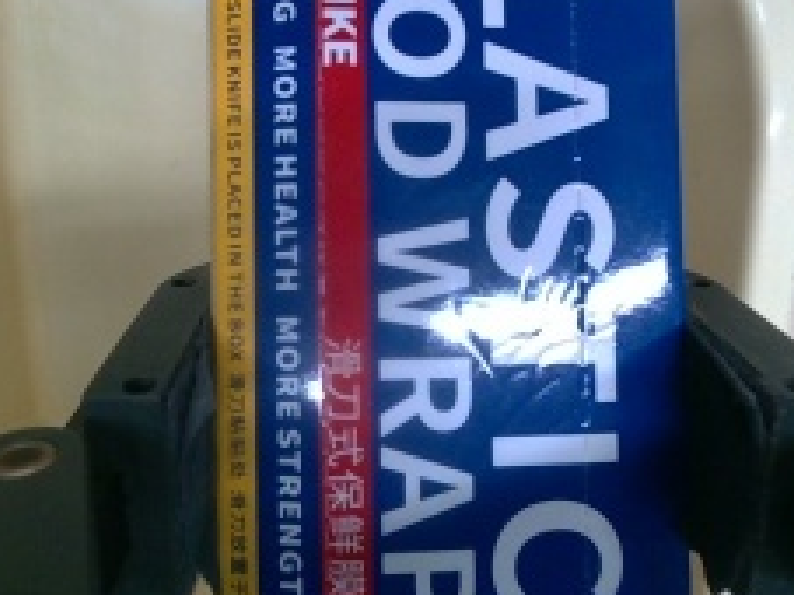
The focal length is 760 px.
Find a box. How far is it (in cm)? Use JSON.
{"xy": [491, 113], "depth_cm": 8.3}
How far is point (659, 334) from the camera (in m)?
0.085
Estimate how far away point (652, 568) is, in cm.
8.4
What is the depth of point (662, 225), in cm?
8.5
